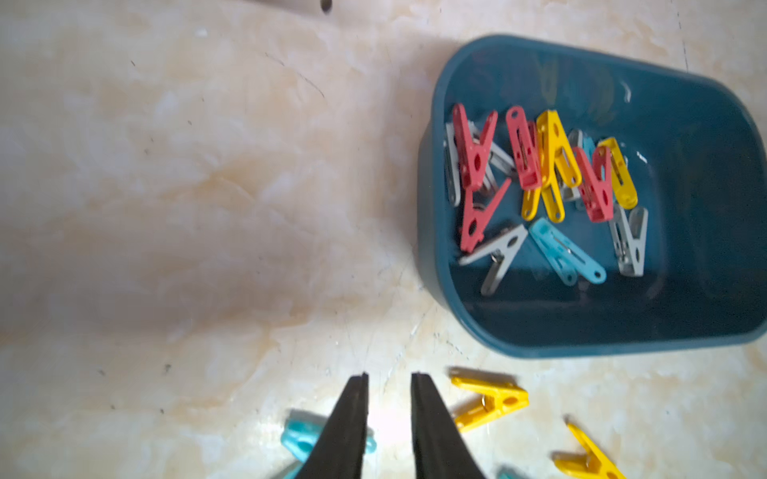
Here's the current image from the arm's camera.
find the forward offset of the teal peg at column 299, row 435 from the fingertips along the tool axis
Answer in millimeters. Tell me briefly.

Estimated 28 mm.

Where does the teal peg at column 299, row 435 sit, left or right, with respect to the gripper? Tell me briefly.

Left, as far as I can tell.

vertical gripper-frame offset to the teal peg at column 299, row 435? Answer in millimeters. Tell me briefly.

79 mm down relative to the gripper axis.

